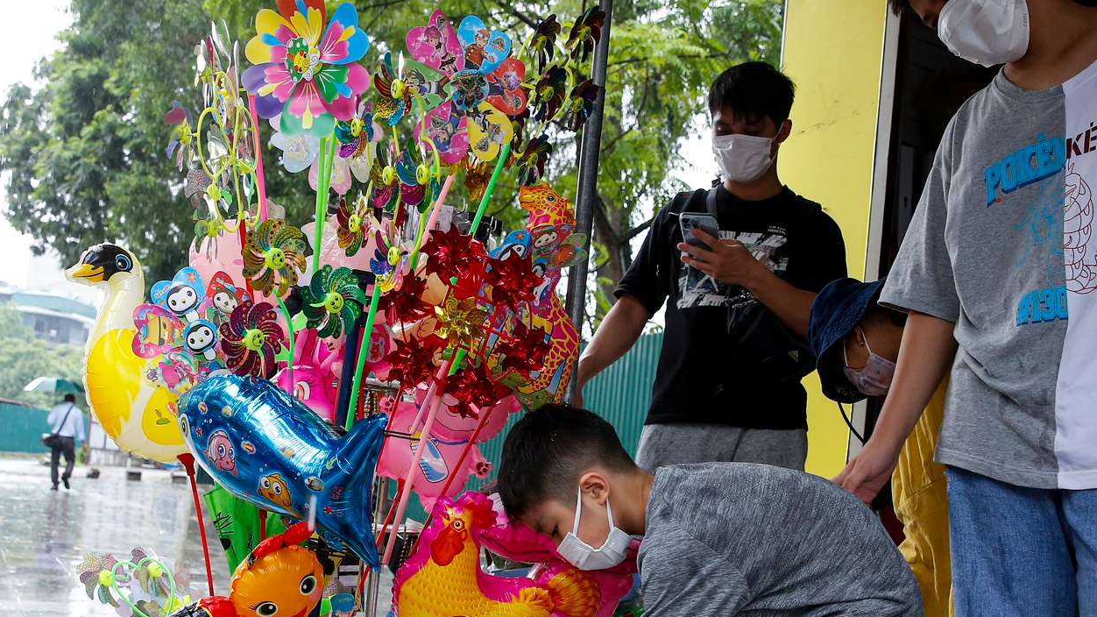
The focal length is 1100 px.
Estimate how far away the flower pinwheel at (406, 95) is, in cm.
216.4
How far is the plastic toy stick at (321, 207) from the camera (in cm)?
213.7
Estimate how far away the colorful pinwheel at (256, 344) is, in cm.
210.5
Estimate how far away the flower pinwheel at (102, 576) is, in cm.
221.9
